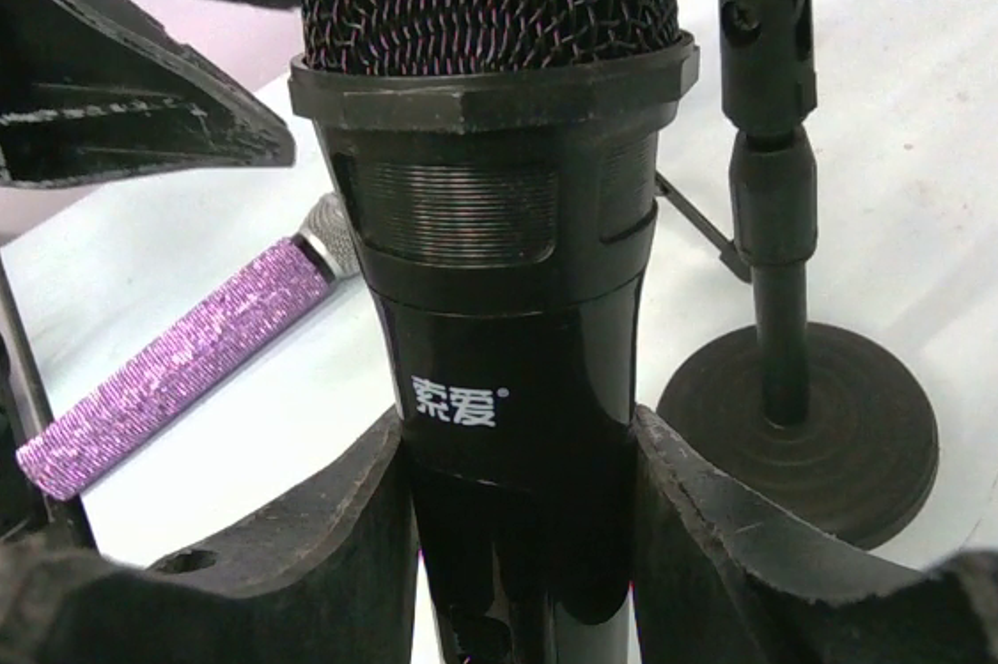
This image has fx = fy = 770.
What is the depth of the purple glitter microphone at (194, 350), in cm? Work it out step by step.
Actual size ≈ 4.0 cm
Edges: (173, 326), (220, 381)
Apparent size = sqrt((220 - 173)^2 + (381 - 326)^2) = 72 px
Distance = focal length * actual size / apparent size = 770 * 4.0 / 72 = 42.8 cm
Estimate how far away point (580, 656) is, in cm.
12.3
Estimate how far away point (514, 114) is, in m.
0.076
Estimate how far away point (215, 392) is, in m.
0.436
